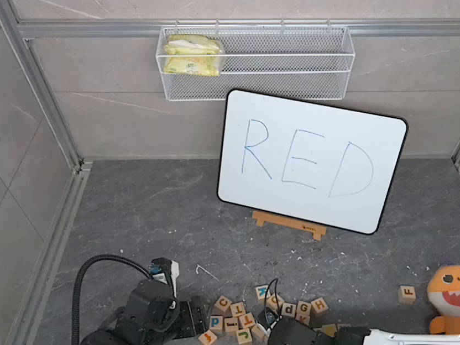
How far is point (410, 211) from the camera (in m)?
1.11
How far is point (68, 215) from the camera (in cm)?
113.1
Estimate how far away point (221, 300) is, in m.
0.92
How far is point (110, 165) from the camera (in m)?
1.22
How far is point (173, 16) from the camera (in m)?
0.93
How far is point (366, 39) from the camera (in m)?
0.98
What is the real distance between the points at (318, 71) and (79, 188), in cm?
76.3
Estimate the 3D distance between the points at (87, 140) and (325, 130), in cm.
72.6
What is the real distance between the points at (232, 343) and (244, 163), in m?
0.42
